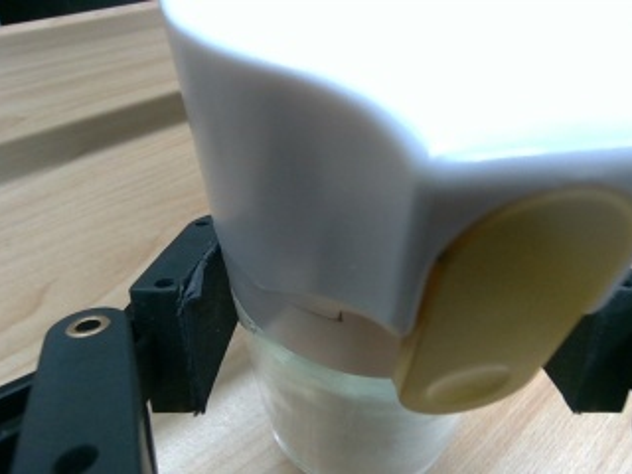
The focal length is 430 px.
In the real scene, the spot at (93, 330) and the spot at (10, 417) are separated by 0.017 m, point to point.
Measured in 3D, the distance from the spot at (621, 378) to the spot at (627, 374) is 0.002 m.
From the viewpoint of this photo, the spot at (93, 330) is 0.073 m away.
